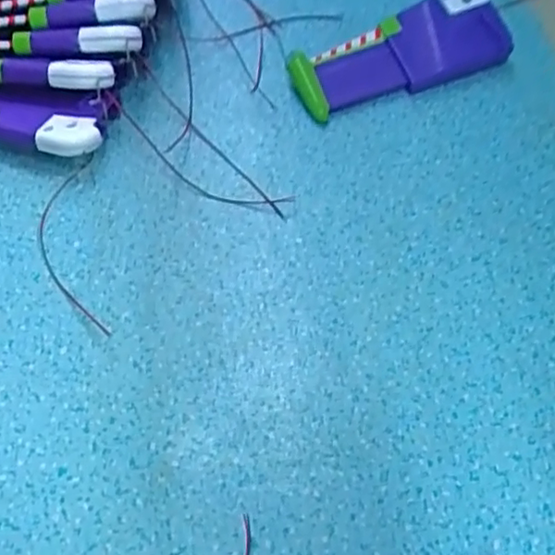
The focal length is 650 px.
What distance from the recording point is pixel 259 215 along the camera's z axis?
1.031 ft

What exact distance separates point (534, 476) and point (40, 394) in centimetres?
19.7

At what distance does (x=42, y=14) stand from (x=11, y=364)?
192mm

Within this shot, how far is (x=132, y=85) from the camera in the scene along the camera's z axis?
36.3cm

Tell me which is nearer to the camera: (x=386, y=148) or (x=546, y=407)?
(x=546, y=407)

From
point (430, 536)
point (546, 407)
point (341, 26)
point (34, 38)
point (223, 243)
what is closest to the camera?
point (430, 536)

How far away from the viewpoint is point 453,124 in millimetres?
344

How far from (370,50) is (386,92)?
26mm

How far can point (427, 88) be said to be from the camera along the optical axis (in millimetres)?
360

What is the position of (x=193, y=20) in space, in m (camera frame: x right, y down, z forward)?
(-0.051, -0.158, 0.402)

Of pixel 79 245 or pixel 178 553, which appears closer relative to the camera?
pixel 178 553

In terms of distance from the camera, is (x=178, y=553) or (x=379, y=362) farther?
(x=379, y=362)

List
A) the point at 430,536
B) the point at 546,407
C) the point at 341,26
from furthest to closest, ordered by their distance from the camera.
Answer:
the point at 341,26 → the point at 546,407 → the point at 430,536

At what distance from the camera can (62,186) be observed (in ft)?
1.077

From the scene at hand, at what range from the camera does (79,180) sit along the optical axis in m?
0.329

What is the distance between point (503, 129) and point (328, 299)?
0.139 metres

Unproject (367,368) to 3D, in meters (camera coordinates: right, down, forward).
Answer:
(0.037, 0.038, 0.270)

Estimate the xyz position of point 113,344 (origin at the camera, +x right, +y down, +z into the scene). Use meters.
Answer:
(-0.070, 0.029, 0.280)

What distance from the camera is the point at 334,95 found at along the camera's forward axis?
0.352m

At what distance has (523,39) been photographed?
1.254 ft

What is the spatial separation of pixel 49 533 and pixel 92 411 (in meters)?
0.047

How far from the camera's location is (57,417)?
0.265 meters

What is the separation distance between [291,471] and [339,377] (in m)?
0.043
